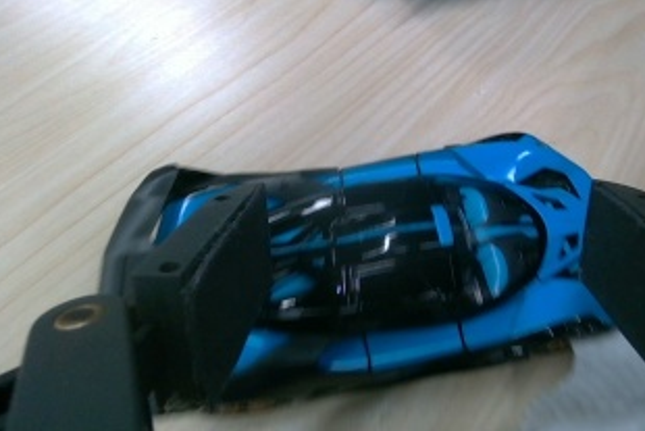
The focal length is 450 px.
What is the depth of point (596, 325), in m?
0.119
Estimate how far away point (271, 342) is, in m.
0.111
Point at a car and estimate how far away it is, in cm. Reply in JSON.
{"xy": [423, 242], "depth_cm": 11.8}
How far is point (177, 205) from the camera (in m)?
0.127
